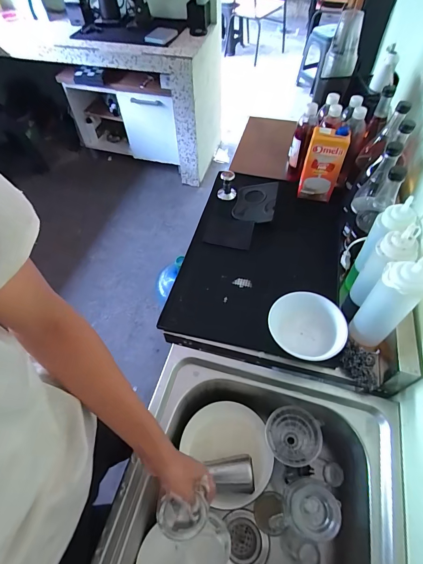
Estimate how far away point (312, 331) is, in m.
0.639
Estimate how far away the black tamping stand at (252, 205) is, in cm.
93.8
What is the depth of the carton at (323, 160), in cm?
89.0
